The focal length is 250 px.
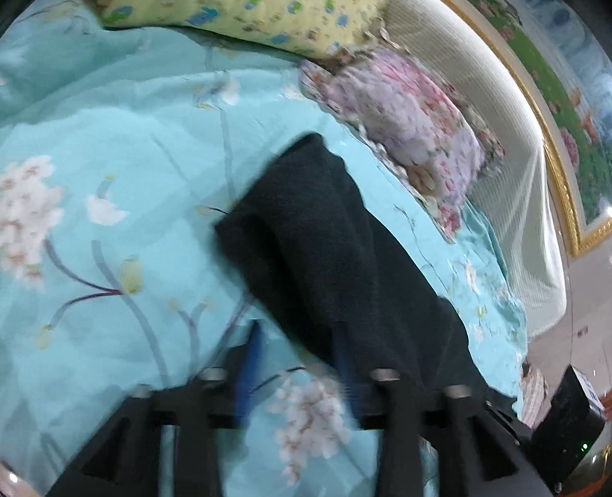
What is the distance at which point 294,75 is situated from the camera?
318mm

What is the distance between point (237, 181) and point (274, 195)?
0.052m

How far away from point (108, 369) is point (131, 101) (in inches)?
7.06

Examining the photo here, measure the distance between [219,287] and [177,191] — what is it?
6.4cm

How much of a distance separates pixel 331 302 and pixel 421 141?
40.5 centimetres

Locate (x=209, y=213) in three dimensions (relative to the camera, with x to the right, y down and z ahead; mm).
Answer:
(-59, -22, 144)

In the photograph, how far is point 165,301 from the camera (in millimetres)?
103

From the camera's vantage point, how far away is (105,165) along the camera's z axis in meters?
0.104

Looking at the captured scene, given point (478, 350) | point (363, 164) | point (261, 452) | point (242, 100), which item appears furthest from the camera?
point (478, 350)

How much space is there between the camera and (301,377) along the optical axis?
0.129m

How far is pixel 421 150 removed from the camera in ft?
1.323

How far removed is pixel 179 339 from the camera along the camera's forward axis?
99 mm

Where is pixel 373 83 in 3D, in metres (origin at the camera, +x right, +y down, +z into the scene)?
(0.122, -0.296, 0.364)

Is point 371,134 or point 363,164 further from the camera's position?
point 371,134

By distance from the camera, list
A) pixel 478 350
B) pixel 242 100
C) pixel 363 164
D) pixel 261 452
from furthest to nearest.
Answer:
1. pixel 478 350
2. pixel 363 164
3. pixel 242 100
4. pixel 261 452

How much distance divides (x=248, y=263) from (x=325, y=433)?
0.114 metres

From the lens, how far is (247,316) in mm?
127

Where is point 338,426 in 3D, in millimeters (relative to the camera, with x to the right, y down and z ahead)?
(22, 112, 128)

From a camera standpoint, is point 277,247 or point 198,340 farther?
point 277,247

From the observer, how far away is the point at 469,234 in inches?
21.40

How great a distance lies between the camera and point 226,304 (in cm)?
12.3

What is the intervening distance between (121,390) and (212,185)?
0.132m

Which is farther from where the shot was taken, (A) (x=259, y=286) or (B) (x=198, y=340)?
(A) (x=259, y=286)
